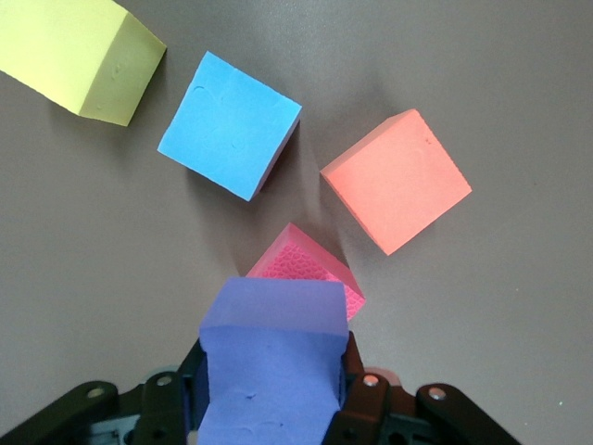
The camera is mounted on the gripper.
Along the camera's viewing axis, the light blue block at x=230, y=123 is 19.8 cm out.
The true width of the light blue block at x=230, y=123 is 6.0 cm.
distance from the purple block at x=273, y=357 to the light blue block at x=230, y=123 is roughly 12.7 cm
Measured from the camera, the farther of the purple block at x=273, y=357 and the red-pink block at x=310, y=270 is the red-pink block.
